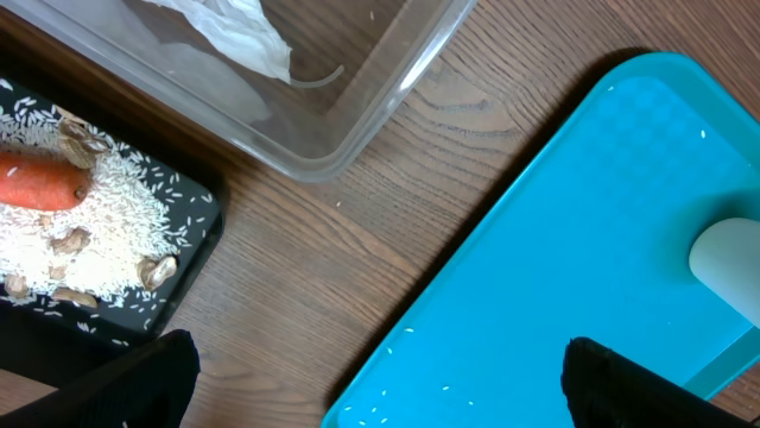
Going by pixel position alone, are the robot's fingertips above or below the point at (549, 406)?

Above.

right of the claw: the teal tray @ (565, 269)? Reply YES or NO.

YES.

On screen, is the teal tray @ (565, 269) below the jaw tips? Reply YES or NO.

NO.

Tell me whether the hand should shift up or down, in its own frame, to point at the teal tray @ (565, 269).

Down.

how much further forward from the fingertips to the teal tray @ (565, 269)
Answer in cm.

18.4 cm.

